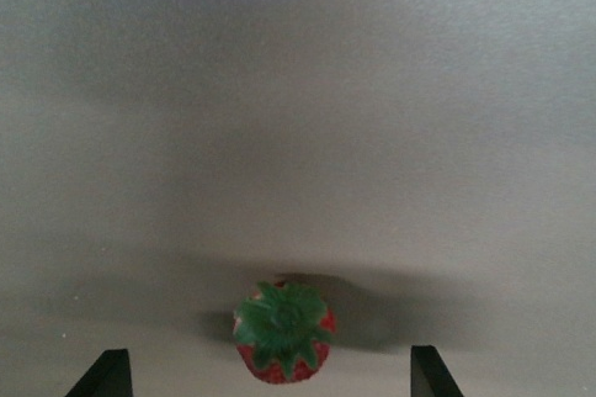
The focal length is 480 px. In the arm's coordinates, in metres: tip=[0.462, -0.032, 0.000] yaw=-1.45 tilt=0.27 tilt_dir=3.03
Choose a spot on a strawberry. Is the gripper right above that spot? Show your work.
Strawberry: at (285, 324)
Spot straight below the gripper: (272, 358)
Error right in the image ~ 0.007 m
Error up in the image ~ 0.026 m
Image right, in the arm's axes = (cos(yaw), sin(yaw)) = (cos(-1.45), sin(-1.45)) = (0.121, -0.993)
Image up, in the arm's axes = (-sin(yaw), cos(yaw)) = (0.993, 0.121)
Move = error right * image right + error up * image up = 0.007 * (0.121, -0.993) + 0.026 * (0.993, 0.121) = (0.027, -0.004) m
Goal = tip + move = (0.462, -0.032) + (0.027, -0.004) = (0.489, -0.036) m
Distance to move = sqrt(0.027**2 + (-0.004)**2) = 0.027 m
Lined up (within 0.02 m)? 0.027 >= 0.02, so no
